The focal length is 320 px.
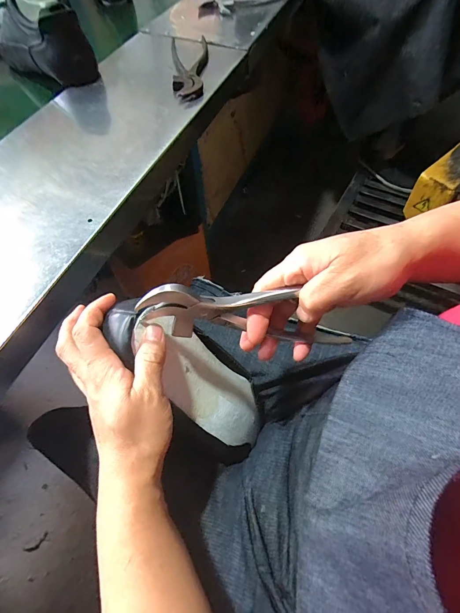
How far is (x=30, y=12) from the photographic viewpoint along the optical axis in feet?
1.500

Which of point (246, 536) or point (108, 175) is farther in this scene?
point (108, 175)

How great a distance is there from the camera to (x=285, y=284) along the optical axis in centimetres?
25.9

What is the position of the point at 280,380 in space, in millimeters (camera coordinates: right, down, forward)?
(65, 96, 411)

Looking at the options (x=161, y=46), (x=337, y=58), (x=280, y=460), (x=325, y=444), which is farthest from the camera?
(x=337, y=58)

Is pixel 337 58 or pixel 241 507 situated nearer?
pixel 241 507

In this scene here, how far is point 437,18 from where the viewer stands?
755mm

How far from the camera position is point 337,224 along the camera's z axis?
990 mm

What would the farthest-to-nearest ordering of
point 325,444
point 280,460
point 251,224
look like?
point 251,224 > point 280,460 > point 325,444

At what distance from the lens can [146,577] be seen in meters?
0.203

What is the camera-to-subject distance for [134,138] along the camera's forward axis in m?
0.437

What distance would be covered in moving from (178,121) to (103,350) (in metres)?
0.364

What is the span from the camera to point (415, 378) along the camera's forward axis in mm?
191

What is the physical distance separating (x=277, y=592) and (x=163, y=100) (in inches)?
24.16

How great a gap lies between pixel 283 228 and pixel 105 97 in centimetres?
95.2

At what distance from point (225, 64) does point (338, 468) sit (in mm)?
622

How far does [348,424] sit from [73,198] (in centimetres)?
37.0

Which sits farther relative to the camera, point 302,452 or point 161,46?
point 161,46

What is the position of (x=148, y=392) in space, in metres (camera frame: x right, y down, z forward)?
(-0.062, 0.065, 0.241)

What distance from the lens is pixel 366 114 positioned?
96.8cm

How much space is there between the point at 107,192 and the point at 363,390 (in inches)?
13.68

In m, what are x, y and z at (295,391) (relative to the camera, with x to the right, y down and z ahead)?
(0.083, 0.107, 0.398)

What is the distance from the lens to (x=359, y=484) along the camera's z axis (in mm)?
173
